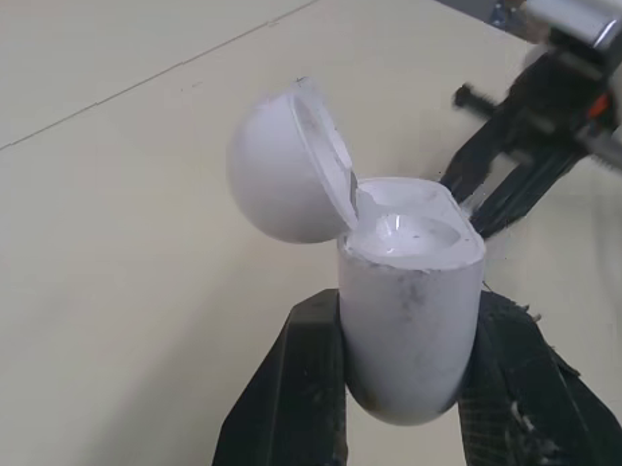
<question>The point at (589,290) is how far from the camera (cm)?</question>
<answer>It's 29.6 cm away.</answer>
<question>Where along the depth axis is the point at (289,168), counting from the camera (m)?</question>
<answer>Its depth is about 0.069 m.</answer>
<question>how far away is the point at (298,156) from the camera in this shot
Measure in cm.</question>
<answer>Maybe 6.8 cm.</answer>
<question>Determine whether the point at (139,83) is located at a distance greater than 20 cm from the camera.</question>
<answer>Yes.</answer>
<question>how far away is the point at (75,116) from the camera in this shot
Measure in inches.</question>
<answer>12.0 in or so.</answer>
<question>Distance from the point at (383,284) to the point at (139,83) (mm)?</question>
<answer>roughly 321 mm</answer>
